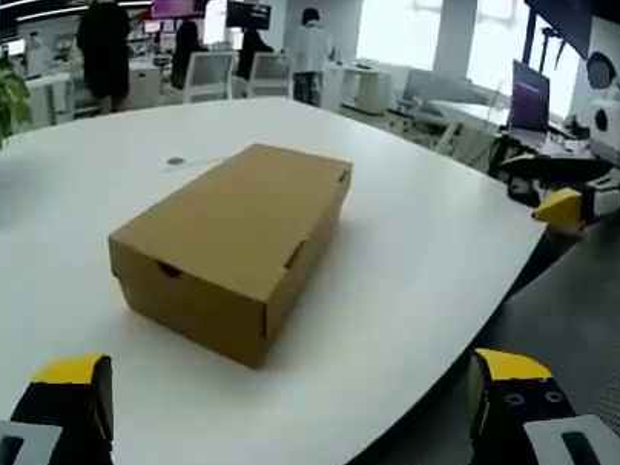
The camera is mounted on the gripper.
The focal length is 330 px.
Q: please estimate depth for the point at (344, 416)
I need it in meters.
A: approx. 0.235 meters
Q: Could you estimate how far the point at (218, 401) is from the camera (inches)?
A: approx. 9.1 inches
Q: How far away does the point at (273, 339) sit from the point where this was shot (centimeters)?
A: approx. 28.4 centimeters
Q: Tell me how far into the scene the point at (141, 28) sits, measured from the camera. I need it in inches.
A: approx. 183.7 inches
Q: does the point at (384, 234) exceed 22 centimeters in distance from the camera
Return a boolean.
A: true
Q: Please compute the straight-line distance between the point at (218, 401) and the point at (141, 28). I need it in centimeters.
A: approx. 673.0 centimeters
